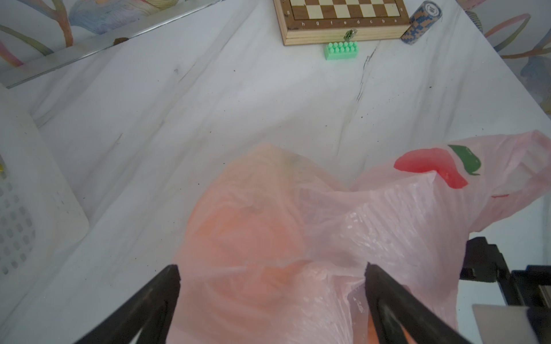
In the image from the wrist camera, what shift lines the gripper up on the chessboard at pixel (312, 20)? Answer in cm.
6.6 centimetres to the right / 14.7 centimetres up
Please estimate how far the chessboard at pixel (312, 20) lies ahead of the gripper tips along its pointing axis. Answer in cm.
approximately 32.2 centimetres
